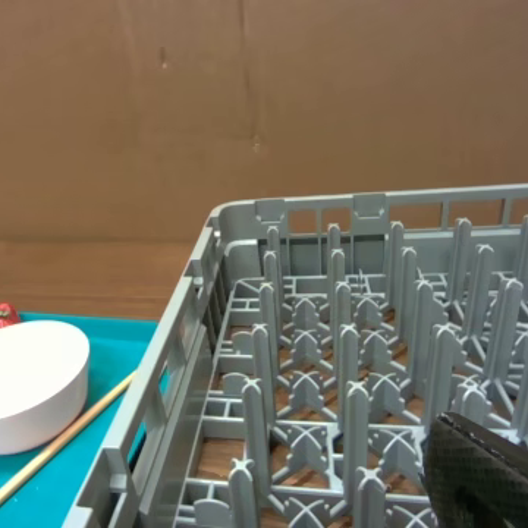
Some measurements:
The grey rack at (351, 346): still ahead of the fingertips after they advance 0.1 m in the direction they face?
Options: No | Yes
Yes
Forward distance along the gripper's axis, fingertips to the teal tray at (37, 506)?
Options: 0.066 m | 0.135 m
0.135 m
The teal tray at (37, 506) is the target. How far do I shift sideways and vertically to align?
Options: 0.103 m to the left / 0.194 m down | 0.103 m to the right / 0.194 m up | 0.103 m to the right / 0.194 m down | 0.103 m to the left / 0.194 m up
0.103 m to the left / 0.194 m down
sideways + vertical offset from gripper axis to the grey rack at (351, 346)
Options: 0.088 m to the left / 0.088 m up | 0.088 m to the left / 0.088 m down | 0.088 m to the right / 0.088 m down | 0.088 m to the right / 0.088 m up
0.088 m to the right / 0.088 m down
